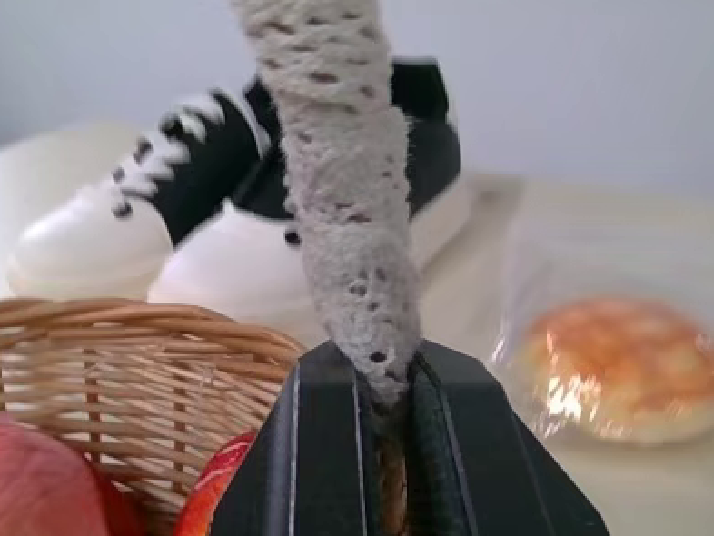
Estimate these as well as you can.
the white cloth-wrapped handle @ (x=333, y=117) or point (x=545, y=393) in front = The white cloth-wrapped handle @ (x=333, y=117).
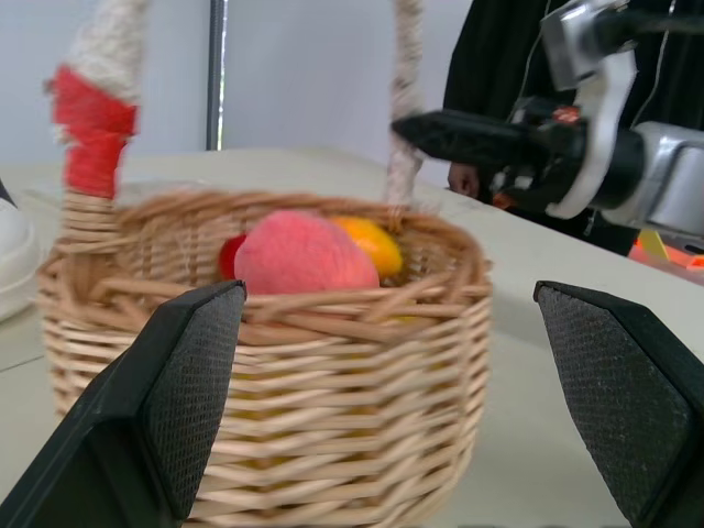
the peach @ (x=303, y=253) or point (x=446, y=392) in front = Point (x=446, y=392).
